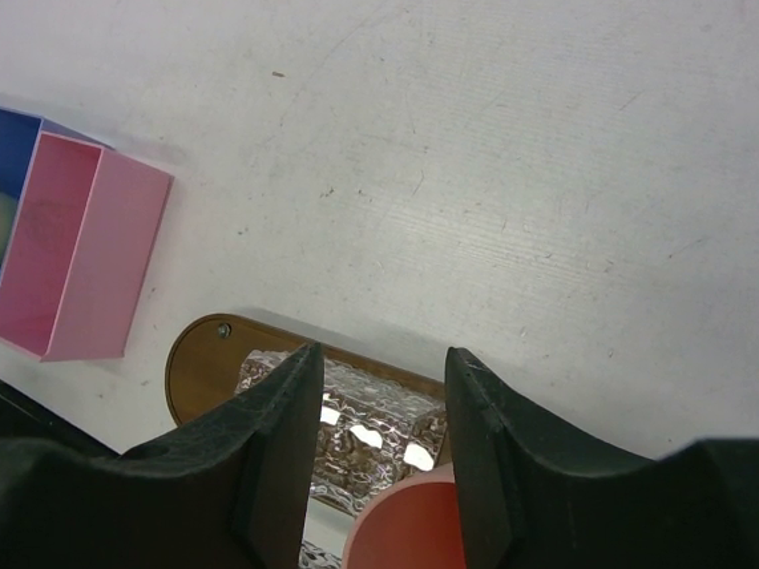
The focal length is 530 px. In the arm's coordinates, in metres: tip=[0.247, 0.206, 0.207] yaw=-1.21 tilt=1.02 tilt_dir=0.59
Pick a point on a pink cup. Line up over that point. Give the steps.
Pink cup: at (402, 560)
Going straight down, the gripper lands at: (499, 354)
Offset right in the image ≈ -0.026 m
Offset up in the image ≈ -0.092 m
Image right, in the arm's axes = (cos(yaw), sin(yaw)) = (cos(-1.21), sin(-1.21)) = (0.353, -0.936)
Image up, in the arm's axes = (-sin(yaw), cos(yaw)) = (0.936, 0.353)
Move = offset right × image right + offset up × image up = -0.026 × (0.353, -0.936) + (-0.092) × (0.936, 0.353) = (-0.095, -0.008) m
New position = tip + move = (0.247, 0.206) + (-0.095, -0.008) = (0.152, 0.198) m
Distance to move = √((-0.095)² + (-0.008)²) = 0.095 m
Lined up before the move (within 0.02 m)? 0.095 ≥ 0.02, so no
